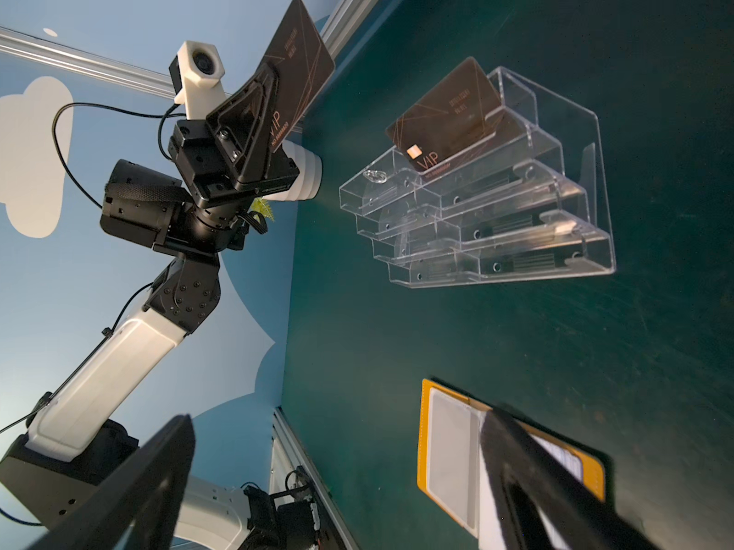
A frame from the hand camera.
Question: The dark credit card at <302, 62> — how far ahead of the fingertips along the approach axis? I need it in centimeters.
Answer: Projected onto the approach axis, the distance from the fingertips to the dark credit card at <302, 62> comes to 17.5 centimeters.

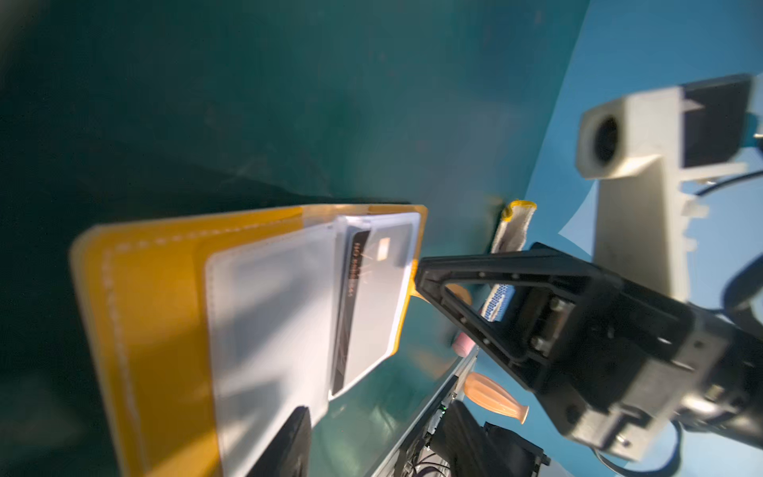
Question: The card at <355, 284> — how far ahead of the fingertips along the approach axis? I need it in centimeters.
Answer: Projected onto the approach axis, the distance from the fingertips to the card at <355, 284> comes to 5.0 centimeters.

